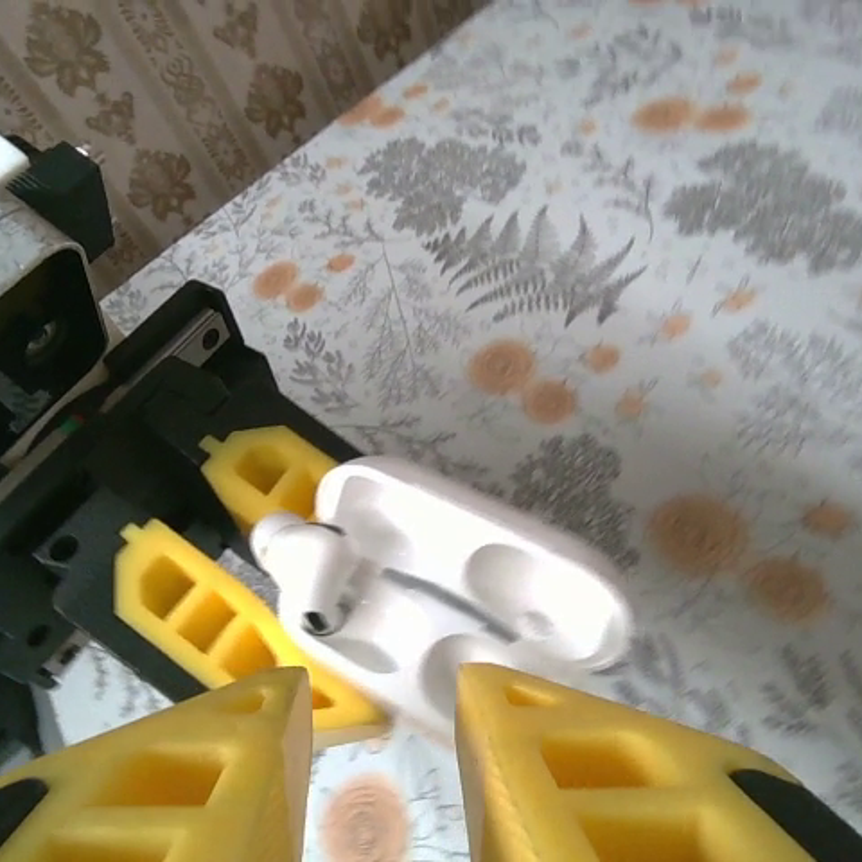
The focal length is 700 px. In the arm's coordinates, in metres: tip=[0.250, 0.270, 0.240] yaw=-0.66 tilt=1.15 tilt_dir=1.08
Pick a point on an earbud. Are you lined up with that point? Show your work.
Earbud: at (311, 561)
Where the gripper would land if lowered vertically: below the image
Offset right in the image ≈ -0.018 m
Offset up in the image ≈ 0.030 m
Image right, in the arm's axes = (cos(yaw), sin(yaw)) = (cos(-0.66), sin(-0.66)) = (0.790, -0.613)
Image up, in the arm's axes = (-sin(yaw), cos(yaw)) = (0.613, 0.790)
Move = offset right × image right + offset up × image up = -0.018 × (0.790, -0.613) + 0.030 × (0.613, 0.790) = (0.004, 0.035) m
Target = tip + move = (0.250, 0.270) + (0.004, 0.035) = (0.254, 0.305) m
Distance to move = √(0.004² + 0.035²) = 0.035 m
Lined up (within 0.02 m)? 0.035 ≥ 0.02, so no
